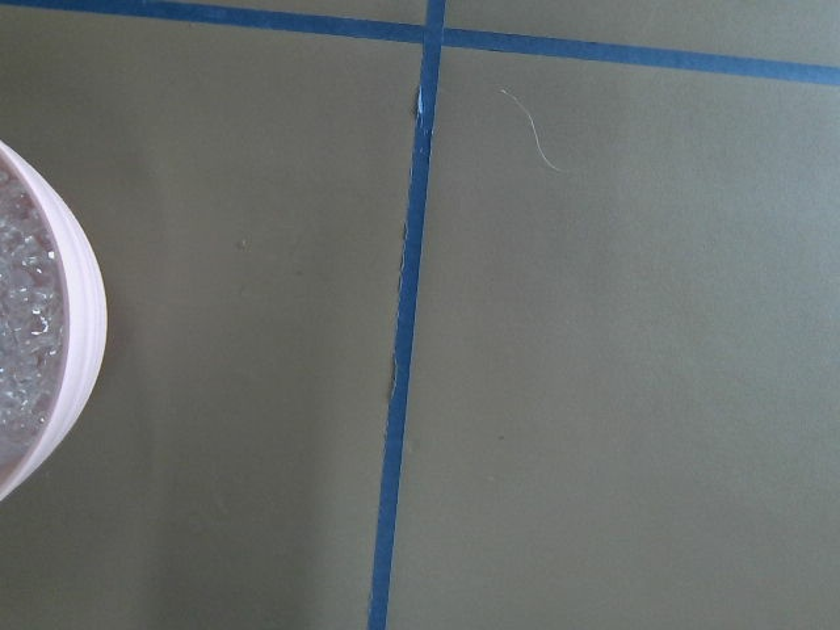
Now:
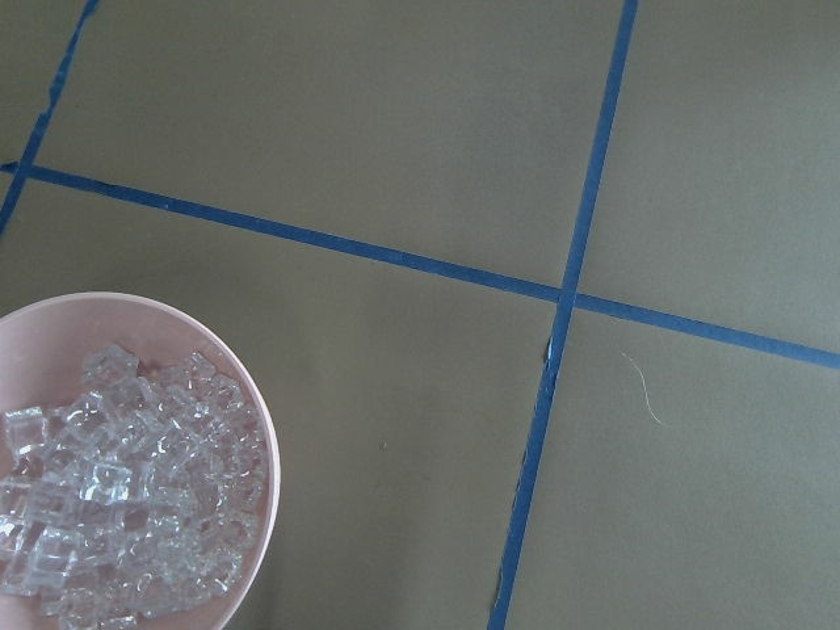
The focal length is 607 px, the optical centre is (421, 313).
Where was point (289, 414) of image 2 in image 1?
[124, 224]
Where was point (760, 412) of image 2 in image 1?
[667, 139]
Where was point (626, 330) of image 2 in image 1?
[507, 65]
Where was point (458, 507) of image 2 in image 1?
[338, 297]
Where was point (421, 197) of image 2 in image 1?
out of view
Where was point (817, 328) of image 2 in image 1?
[727, 31]
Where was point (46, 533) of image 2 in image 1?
out of view
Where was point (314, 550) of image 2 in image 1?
[183, 370]
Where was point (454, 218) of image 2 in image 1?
out of view
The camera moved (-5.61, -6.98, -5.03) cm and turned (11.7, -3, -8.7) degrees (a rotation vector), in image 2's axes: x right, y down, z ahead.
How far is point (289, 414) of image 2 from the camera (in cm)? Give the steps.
In image 1: (124, 224)
Lens distortion: small
Without the rotation = (124, 224) rotated by (-11.7, 3, 8.7) degrees = (174, 309)
Parallax in x = 174 - 289 = -115 px
Pixels from centre = 174 - 421 = -247 px
Depth = (focal length * move right - pixels from centre * move ahead) / parallax = (607 * (-5.61) - (-247) * (-5.03)) / (-115) = (-3405.27 - 1242.41) / (-115) = -4647.68 / (-115) = 40.4 cm
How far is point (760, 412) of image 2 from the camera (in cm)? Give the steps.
In image 1: (667, 139)
Lens distortion: small
Without the rotation = (667, 139) rotated by (-11.7, 3, 8.7) degrees = (711, 305)
Parallax in y = 305 - 412 = -107 px
Pixels from centre = 305 - 313 = -8 px
Depth = (focal length * move down - pixels from centre * move ahead) / parallax = (607 * (-6.98) - (-8) * (-5.03)) / (-107) = (-4236.86 - 40.24) / (-107) = -4277.1 / (-107) = 40.0 cm
